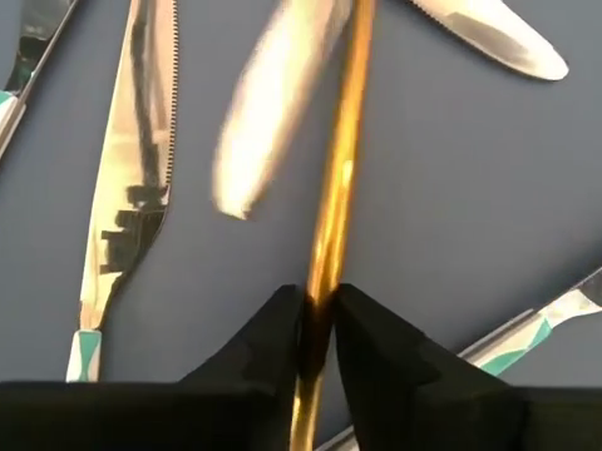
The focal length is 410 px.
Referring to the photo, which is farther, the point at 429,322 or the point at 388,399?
the point at 429,322

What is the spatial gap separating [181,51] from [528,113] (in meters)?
0.09

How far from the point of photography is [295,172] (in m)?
0.10

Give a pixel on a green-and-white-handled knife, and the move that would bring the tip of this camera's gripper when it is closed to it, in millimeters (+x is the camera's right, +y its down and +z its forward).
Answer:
(128, 188), offset (-46, -29, -12)

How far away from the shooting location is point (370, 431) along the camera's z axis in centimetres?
7.7

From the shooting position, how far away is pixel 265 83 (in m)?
0.10

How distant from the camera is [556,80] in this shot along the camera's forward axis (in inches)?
4.42

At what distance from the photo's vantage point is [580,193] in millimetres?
111

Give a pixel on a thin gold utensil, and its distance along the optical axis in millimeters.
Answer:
[337, 188], 101 millimeters

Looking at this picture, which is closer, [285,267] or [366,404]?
[366,404]

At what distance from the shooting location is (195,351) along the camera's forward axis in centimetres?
9.8

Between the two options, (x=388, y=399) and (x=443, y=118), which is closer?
(x=388, y=399)

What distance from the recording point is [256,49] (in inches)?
4.08

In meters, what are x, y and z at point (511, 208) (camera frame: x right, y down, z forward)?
(0.055, -0.004, 0.109)

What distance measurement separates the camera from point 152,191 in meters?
0.10

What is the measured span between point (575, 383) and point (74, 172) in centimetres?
13.9

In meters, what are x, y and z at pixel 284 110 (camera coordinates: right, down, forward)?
(-0.004, -0.029, 0.103)

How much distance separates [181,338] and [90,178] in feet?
0.15

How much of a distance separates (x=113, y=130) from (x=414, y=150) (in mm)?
76
